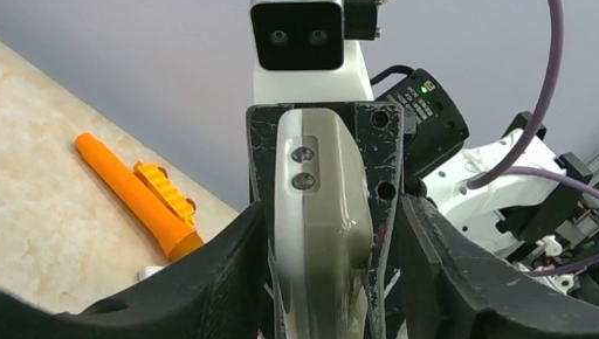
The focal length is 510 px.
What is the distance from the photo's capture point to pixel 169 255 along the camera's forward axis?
2.186ft

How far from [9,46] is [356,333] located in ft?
2.927

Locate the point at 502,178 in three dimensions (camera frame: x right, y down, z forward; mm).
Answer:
(177, 8, 429)

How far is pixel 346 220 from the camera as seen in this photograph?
0.114 meters

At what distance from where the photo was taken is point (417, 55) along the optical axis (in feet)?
2.533

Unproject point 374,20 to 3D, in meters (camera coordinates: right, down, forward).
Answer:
(0.037, -0.072, 0.239)

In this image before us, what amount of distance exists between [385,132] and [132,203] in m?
0.535

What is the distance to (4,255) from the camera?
53.9cm

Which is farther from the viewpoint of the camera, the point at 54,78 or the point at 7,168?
the point at 54,78

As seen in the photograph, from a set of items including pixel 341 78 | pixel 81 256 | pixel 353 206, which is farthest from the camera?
pixel 81 256

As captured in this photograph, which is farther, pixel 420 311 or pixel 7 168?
pixel 7 168

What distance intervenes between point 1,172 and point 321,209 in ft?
1.984

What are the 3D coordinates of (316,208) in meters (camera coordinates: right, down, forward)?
(0.004, 0.009, 0.114)

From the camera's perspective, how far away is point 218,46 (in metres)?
0.802

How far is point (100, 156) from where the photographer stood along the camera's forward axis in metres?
0.698

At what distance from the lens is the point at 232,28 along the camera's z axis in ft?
2.579

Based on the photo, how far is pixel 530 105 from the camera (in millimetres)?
787

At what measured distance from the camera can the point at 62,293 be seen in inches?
21.65

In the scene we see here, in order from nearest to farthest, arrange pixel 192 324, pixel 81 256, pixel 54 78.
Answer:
pixel 192 324, pixel 81 256, pixel 54 78

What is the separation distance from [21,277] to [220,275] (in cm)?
51.9

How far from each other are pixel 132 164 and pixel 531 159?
1.838 feet

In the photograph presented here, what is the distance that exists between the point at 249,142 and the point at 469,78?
25.16 inches

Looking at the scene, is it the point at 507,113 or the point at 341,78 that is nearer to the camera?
the point at 341,78
